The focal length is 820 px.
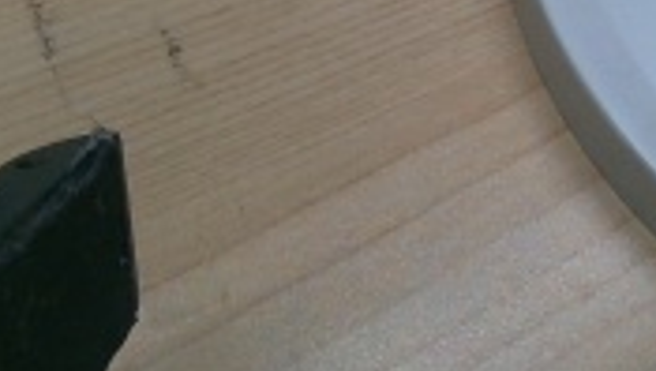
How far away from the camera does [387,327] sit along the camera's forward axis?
0.133 metres

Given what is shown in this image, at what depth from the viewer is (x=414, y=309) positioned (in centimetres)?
13.4

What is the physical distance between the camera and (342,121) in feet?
0.493

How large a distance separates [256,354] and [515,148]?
0.190ft

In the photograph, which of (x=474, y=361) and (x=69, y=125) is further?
(x=69, y=125)

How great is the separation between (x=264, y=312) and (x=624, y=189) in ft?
0.215

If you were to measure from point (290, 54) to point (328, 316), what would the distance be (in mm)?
52

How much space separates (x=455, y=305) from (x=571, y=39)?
0.175ft

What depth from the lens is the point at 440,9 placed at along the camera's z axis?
0.161 meters

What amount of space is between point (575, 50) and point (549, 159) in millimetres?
21

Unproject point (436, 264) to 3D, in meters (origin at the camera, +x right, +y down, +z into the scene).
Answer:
(0.019, 0.013, 0.137)

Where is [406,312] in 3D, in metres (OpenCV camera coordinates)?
(0.013, 0.020, 0.134)

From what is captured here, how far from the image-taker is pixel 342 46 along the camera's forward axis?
158 mm

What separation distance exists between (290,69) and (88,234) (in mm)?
76

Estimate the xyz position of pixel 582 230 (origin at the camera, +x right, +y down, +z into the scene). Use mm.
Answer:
(45, 8, 139)

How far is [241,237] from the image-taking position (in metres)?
0.140

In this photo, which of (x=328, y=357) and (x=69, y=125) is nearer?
(x=328, y=357)

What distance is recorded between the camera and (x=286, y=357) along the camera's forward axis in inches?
5.16

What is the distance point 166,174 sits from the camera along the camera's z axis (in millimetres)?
146

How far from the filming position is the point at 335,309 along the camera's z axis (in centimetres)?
13.4

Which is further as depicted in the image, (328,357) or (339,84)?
(339,84)
